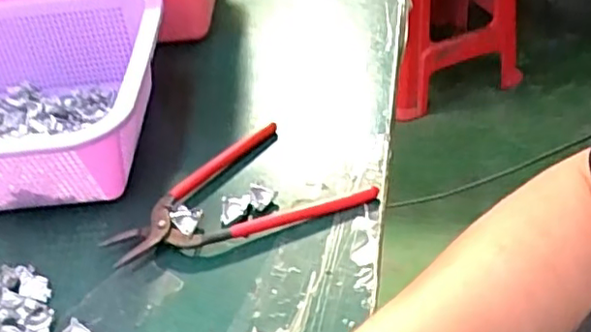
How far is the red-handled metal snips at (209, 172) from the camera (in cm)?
41.1
